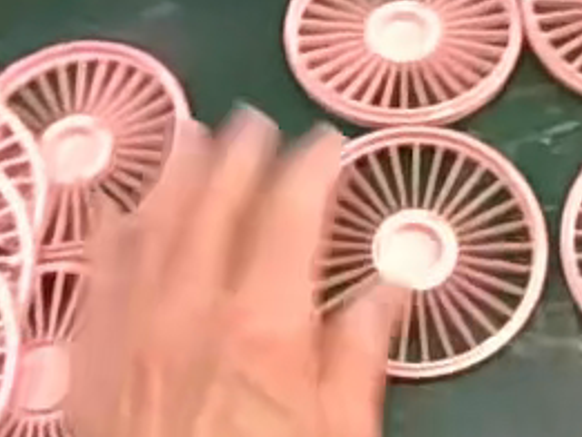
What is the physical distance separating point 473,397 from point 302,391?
0.10 m

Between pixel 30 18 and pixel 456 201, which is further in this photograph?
pixel 30 18

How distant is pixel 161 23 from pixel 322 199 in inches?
6.12

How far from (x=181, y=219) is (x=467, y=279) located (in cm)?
10.5

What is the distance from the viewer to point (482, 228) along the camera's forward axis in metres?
0.43

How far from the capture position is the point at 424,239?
43.4cm

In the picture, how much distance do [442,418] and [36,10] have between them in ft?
0.80

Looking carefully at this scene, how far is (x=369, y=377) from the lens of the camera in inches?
14.83

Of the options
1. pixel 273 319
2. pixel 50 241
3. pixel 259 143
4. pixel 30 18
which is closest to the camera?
pixel 273 319

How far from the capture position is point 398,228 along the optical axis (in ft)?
1.43

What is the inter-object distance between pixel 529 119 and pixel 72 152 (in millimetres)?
173

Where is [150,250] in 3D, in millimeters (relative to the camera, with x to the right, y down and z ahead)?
(-42, 9, 378)

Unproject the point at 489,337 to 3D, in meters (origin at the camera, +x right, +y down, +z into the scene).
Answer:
(0.067, 0.040, 0.419)

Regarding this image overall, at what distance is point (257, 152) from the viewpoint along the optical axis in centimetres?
40.2

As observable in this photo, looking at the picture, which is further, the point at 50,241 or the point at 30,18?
the point at 30,18

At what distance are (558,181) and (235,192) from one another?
0.418ft

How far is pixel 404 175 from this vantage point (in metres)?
0.45

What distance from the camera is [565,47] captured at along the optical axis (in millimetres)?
460

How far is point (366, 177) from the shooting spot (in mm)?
446

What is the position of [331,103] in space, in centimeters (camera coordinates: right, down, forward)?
(1.5, -4.2, 45.9)

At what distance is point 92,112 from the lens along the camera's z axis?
0.47 m

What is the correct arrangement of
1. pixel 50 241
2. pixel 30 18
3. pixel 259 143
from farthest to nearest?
pixel 30 18, pixel 50 241, pixel 259 143
